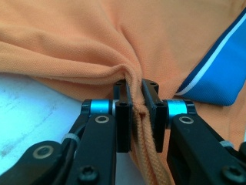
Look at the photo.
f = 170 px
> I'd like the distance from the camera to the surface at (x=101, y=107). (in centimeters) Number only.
8.7
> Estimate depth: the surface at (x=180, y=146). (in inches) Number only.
2.7
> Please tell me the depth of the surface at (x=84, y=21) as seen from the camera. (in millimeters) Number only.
158
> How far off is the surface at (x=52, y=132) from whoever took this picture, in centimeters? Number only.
10.7
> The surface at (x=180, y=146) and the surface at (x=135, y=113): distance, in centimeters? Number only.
3.0
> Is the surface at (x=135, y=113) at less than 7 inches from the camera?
Yes
